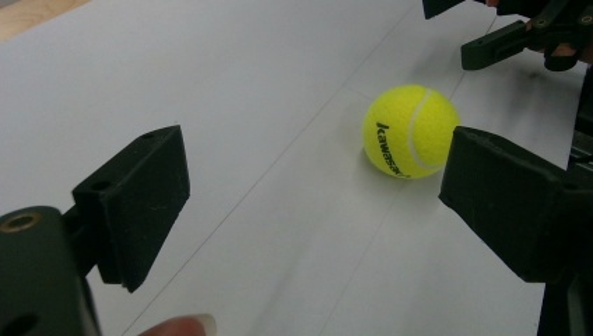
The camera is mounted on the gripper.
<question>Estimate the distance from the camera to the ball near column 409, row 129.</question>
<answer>194 millimeters</answer>
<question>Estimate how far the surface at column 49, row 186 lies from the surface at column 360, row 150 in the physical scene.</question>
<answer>234 millimeters</answer>
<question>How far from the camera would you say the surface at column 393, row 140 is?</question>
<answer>199 millimeters</answer>
